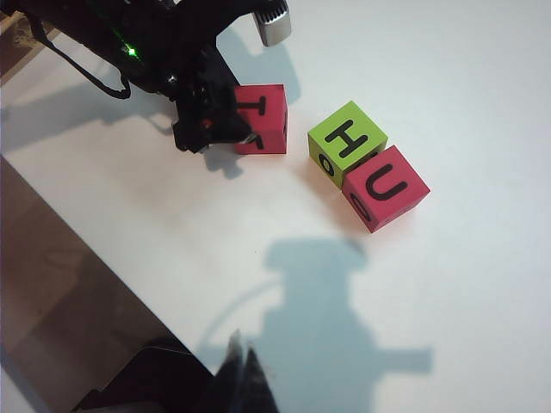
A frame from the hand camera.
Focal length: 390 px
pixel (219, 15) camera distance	26.1 centimetres.
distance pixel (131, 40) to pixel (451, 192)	30.1 centimetres.
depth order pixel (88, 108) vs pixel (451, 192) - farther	Pixel (88, 108).
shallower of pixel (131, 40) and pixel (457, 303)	Pixel (131, 40).
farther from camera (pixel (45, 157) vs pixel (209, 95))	Pixel (45, 157).
